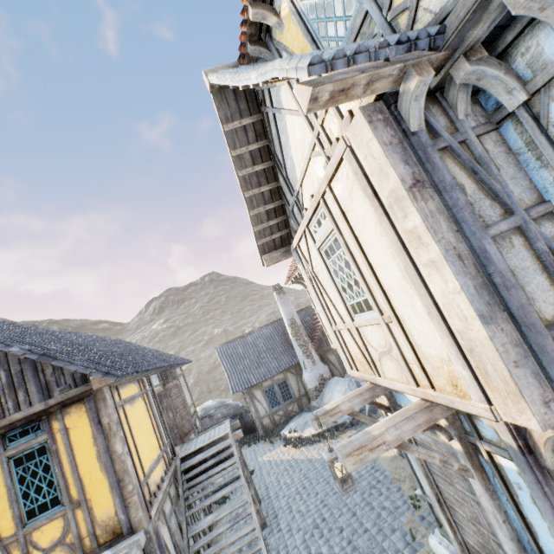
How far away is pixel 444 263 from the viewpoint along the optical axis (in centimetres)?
230

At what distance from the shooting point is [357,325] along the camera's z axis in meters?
4.44

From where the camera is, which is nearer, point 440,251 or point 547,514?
point 440,251

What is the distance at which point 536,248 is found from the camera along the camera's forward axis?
2.33m

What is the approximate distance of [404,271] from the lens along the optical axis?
2.77 metres

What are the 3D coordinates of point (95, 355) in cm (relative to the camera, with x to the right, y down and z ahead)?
(-454, 196, 694)

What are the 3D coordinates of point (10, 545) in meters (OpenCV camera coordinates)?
(-4.85, 4.89, 5.04)

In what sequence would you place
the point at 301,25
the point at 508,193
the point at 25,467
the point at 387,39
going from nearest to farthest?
the point at 387,39 < the point at 508,193 < the point at 301,25 < the point at 25,467

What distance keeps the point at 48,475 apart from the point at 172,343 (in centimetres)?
7885

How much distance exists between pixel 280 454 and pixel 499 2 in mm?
15439

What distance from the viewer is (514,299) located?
217cm

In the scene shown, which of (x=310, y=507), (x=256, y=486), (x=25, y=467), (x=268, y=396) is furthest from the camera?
(x=268, y=396)

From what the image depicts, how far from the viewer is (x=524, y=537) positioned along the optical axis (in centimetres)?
298

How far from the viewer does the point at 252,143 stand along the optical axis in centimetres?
552

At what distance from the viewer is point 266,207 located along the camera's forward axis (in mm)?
6102

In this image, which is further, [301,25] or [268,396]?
[268,396]

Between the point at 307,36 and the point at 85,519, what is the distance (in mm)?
8974

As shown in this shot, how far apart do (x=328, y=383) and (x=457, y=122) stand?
51.2ft

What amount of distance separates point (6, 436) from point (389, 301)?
753cm

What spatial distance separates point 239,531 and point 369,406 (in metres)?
8.18

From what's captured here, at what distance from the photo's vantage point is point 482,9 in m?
2.00

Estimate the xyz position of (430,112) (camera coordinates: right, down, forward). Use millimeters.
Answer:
(1425, -1521, 2568)

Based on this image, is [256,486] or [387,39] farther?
[256,486]
